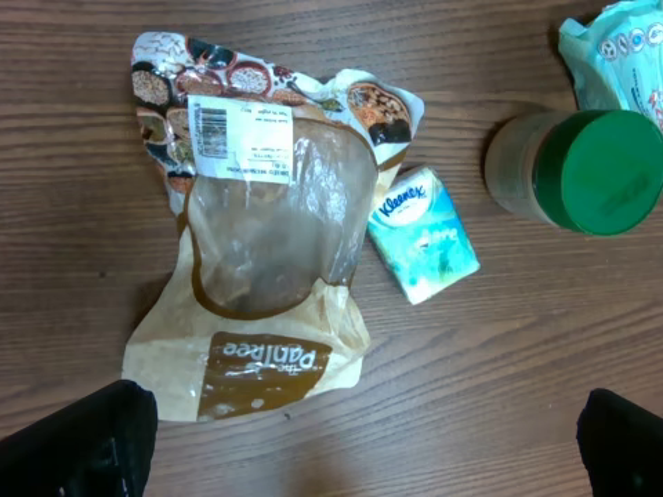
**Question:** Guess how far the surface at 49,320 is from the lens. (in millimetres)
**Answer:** Approximately 280 millimetres.

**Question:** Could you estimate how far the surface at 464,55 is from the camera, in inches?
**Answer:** The depth is 10.9 inches.

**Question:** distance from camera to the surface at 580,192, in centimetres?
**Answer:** I'd say 22.2 centimetres.

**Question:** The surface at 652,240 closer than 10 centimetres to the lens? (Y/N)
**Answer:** N

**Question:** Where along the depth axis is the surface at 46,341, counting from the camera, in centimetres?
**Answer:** About 28.3 centimetres.

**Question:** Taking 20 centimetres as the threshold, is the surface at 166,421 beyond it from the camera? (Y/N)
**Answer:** Y

